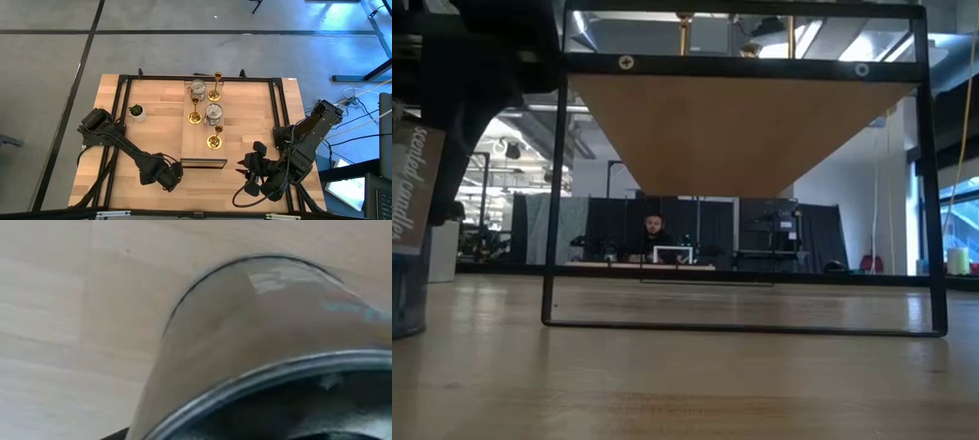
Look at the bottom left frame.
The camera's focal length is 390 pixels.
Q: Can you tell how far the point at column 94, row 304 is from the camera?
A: Approx. 13.8 cm
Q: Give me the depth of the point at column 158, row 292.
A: Approx. 13.6 cm
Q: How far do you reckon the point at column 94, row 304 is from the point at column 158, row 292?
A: Approx. 2.2 cm
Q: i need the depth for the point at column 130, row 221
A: Approx. 13.0 cm
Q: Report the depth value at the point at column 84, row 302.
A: Approx. 13.8 cm
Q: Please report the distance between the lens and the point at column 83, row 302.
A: Approx. 13.8 cm
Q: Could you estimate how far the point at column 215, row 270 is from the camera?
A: Approx. 13.3 cm
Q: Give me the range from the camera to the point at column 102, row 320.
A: Approx. 14.0 cm
